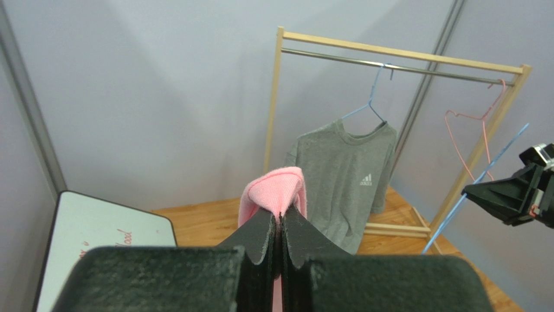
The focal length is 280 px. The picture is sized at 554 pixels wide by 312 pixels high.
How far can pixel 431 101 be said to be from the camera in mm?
1028

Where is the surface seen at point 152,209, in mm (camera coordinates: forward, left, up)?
(925, 426, -167)

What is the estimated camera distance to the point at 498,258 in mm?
879

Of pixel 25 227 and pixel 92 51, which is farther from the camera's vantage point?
pixel 92 51

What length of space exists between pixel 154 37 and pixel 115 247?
2.441ft

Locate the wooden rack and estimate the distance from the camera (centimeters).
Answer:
[403,55], 64.3 centimeters

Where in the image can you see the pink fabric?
(276,188)

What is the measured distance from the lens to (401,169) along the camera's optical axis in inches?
47.63

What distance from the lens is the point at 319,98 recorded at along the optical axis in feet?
3.062

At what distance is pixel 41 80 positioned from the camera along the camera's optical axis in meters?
0.621

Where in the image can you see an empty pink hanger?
(468,140)

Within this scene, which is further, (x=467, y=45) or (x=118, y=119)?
(x=467, y=45)

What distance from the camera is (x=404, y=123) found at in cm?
113.6

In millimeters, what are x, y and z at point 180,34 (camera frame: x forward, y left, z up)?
(674, 243, 300)

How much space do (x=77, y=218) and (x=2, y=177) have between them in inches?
6.49

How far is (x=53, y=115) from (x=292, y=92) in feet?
2.058

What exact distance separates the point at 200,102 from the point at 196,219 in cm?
37.9

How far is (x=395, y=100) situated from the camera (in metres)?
1.043

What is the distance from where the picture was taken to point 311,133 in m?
0.641

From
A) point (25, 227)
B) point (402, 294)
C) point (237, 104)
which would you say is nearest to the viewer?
point (402, 294)
